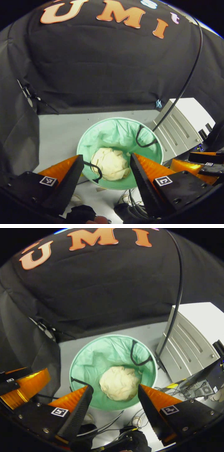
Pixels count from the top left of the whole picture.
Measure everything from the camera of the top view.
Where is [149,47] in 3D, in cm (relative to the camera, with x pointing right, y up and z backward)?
(30.6, 58.8, -59.6)

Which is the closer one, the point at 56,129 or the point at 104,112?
the point at 56,129

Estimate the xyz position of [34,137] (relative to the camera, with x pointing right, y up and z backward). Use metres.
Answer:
(-0.690, -0.260, -0.664)

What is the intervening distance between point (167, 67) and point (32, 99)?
1.300 meters

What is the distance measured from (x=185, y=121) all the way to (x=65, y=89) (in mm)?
972

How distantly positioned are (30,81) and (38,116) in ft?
1.569

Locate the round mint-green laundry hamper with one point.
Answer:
(98, 134)

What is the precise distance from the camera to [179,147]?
1.802 ft

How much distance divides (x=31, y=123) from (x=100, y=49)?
0.883m

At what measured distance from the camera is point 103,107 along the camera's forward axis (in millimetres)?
1097

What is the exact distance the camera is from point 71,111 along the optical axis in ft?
3.321

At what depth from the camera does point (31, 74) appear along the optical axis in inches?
21.92

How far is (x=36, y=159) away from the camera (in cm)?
59.5

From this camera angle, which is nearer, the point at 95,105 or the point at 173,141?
the point at 173,141

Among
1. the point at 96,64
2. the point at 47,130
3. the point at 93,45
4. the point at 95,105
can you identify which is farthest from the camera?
the point at 95,105

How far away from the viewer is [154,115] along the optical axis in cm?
130.2

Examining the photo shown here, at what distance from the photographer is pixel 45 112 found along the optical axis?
2.901ft

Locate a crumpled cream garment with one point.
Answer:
[111,163]

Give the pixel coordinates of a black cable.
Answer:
(188,78)

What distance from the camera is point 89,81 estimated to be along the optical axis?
0.786m

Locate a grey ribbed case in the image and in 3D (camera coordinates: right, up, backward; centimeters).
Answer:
(179, 127), at (46.8, -12.2, -56.1)
